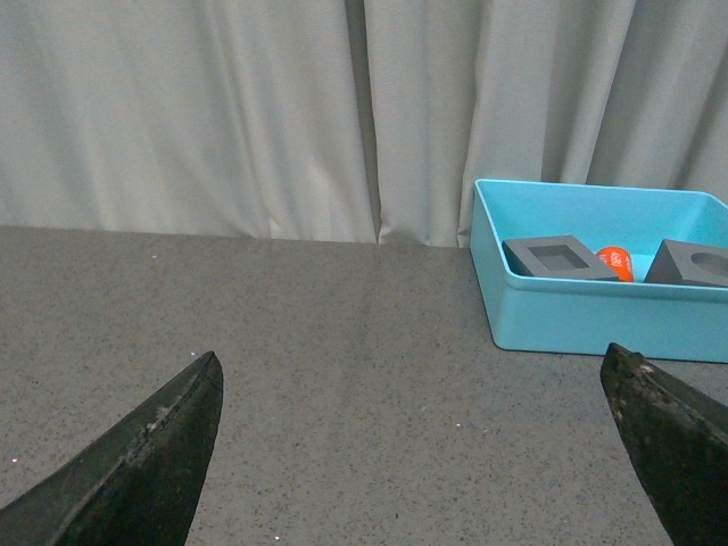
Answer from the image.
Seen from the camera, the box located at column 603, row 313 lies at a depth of forty-five centimetres.
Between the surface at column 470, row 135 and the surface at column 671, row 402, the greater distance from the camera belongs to the surface at column 470, row 135.
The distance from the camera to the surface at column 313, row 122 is fifty-eight centimetres.
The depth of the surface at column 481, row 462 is thirty-eight centimetres.
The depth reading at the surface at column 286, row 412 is forty-one centimetres.
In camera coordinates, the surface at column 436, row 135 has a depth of fifty-nine centimetres.
